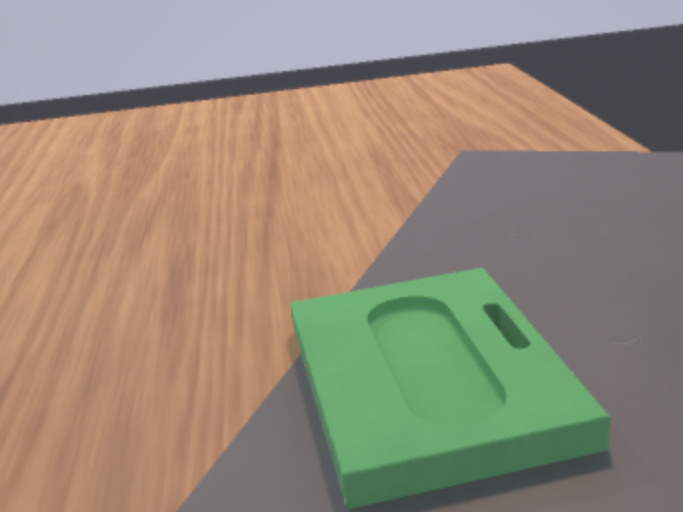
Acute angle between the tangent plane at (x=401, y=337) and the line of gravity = 90°
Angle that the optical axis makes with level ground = 23°
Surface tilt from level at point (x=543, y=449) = 90°
